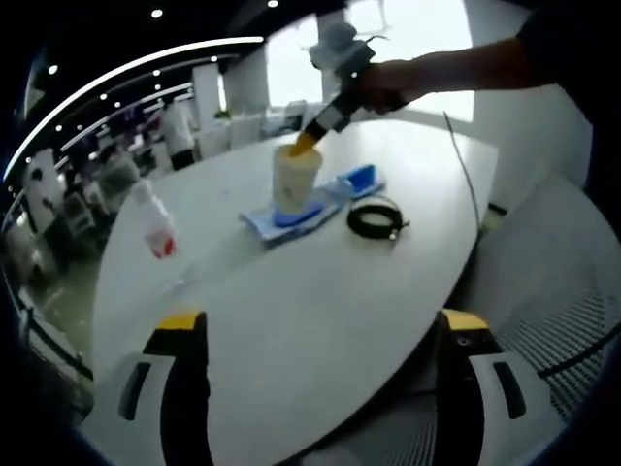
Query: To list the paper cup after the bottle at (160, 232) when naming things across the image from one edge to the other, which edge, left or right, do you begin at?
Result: Left
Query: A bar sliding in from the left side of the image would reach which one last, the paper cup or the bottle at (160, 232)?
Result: The paper cup
